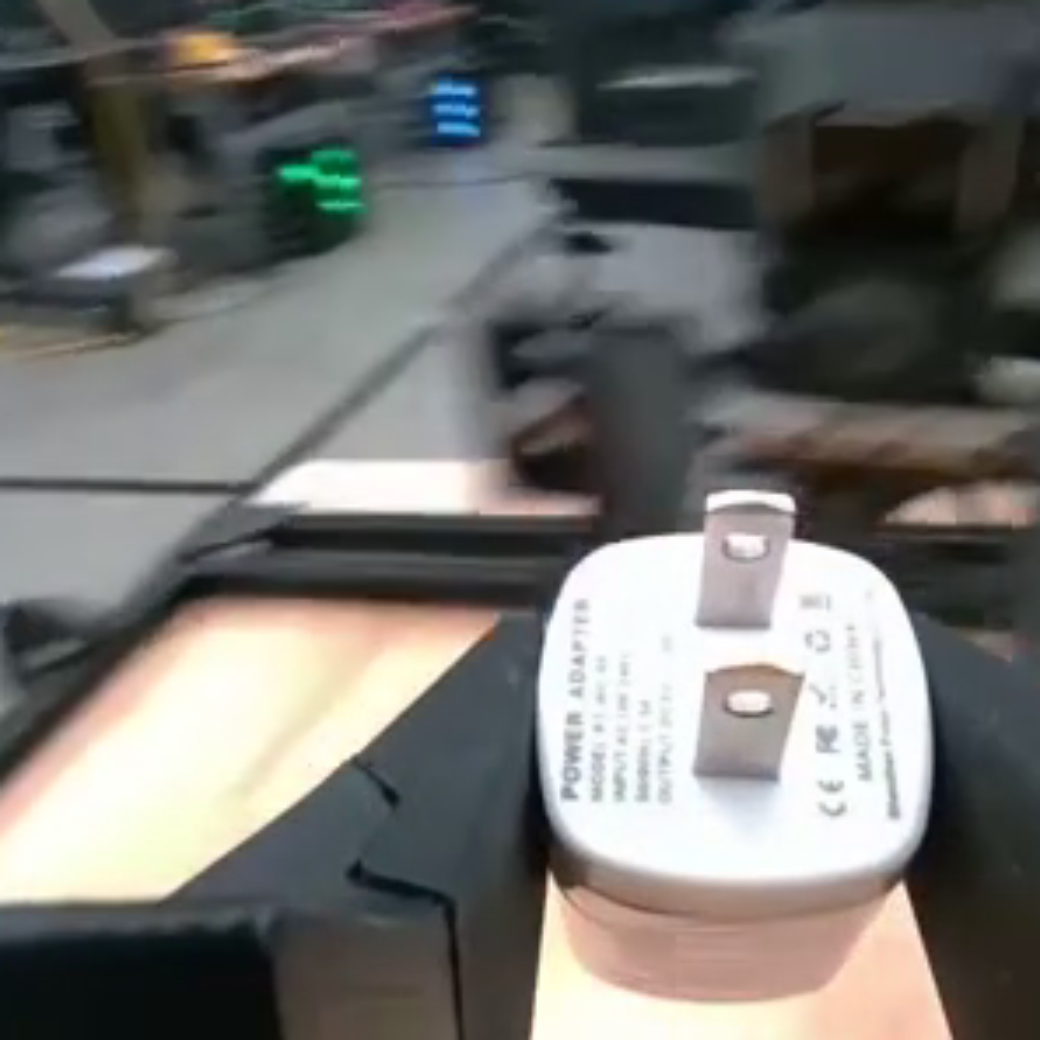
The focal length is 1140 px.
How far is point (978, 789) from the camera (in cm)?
7.9
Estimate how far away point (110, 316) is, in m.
4.294
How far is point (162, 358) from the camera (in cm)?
401.5
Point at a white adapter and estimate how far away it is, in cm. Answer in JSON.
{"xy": [737, 719], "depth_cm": 8.2}
